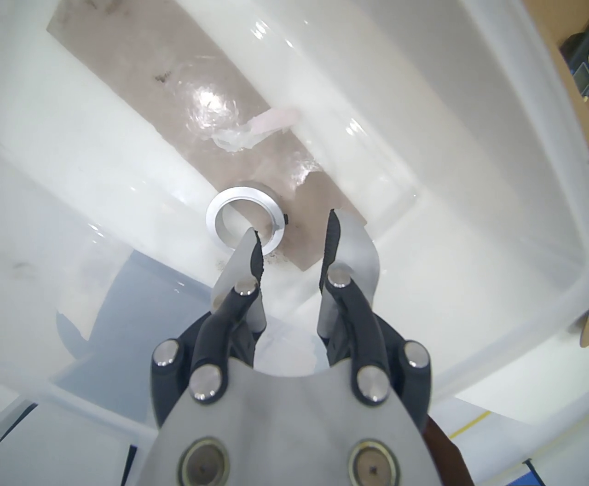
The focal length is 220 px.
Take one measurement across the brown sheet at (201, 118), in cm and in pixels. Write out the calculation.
Real size ≈ 5.7 cm
Opposite edges: (173, 146), (244, 76)
Apparent size = √((244 − 173)² + (146 − 76)²) = 100 px
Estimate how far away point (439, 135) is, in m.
0.131
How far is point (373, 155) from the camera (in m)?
0.135
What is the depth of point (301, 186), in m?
0.142
